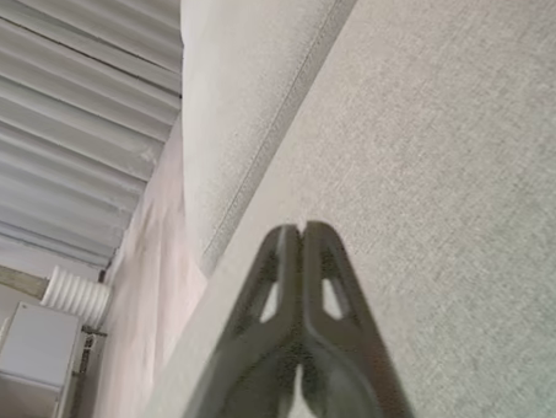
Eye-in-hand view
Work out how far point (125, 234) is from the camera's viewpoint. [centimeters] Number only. 410.7
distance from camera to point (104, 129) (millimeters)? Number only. 3885
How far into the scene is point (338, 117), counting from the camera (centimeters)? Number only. 33.3
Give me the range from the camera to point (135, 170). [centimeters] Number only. 403.2
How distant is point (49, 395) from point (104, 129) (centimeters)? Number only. 173.0
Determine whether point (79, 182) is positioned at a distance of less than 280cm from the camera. No.
